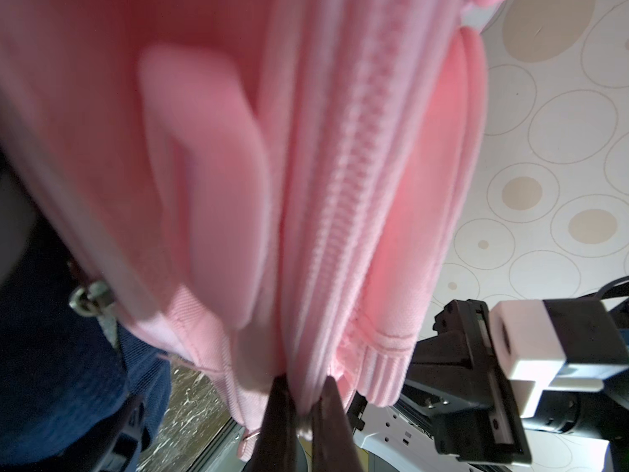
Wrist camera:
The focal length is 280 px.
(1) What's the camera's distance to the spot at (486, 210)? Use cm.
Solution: 56 centimetres.
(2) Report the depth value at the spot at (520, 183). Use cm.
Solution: 52 centimetres.
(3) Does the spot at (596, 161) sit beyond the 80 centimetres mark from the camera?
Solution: No.
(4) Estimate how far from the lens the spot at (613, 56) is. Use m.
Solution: 0.41 metres.
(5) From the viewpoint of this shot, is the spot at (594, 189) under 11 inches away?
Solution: No.
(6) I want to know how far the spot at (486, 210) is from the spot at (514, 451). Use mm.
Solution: 469 millimetres.
